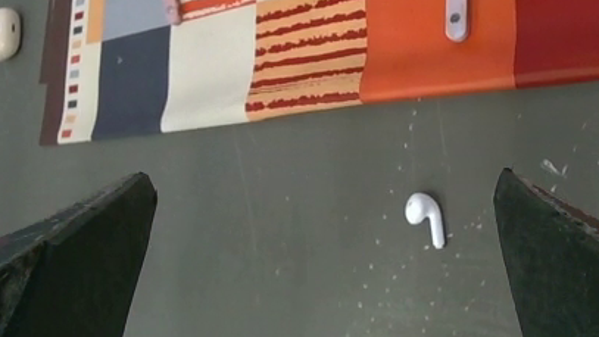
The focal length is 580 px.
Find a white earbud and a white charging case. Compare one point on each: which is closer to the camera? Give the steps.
White earbud: at (421, 208), depth ≈ 31.5 cm
White charging case: at (3, 24), depth ≈ 57.9 cm
Depths: 31.5 < 57.9
Answer: white earbud
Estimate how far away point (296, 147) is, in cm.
38.0
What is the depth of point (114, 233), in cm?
12.1
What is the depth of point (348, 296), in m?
0.344
